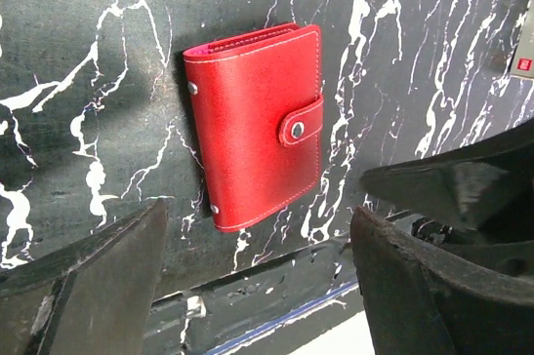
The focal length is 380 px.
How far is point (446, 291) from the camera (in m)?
0.068
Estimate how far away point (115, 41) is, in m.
0.159
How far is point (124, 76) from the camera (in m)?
0.167
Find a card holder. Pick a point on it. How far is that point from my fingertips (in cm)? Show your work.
Where the fingertips would meet: at (256, 209), depth ≈ 14.9 cm
Card holder: at (254, 82), depth ≈ 18.7 cm
Ahead = object depth - fingertip depth = 18.7 - 14.9 = 3.8 cm
Right of the fingertips ≈ -0.2 cm
Down from the fingertips ≈ -5.7 cm
Total distance = √(ahead² + right² + down²) = √(3.8² + (-0.2)² + (-5.7)²) = 6.9 cm
